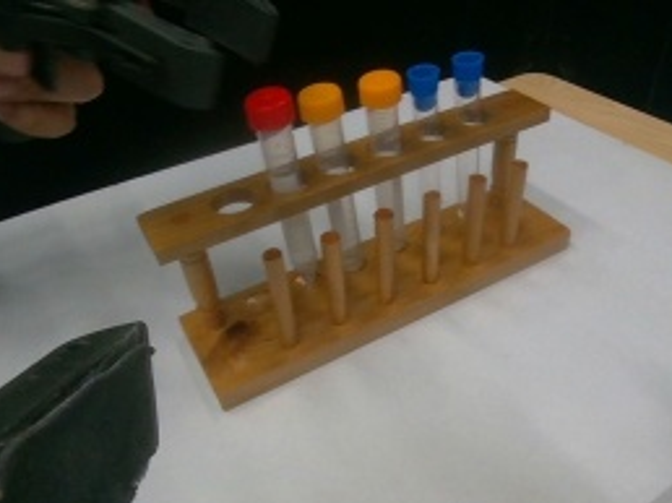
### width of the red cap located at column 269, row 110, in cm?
2.0 centimetres

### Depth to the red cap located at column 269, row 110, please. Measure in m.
0.246 metres

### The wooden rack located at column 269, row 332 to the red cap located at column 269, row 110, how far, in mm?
118 millimetres

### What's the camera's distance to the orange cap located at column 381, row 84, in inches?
10.8 inches

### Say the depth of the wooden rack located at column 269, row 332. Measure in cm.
31.0 centimetres

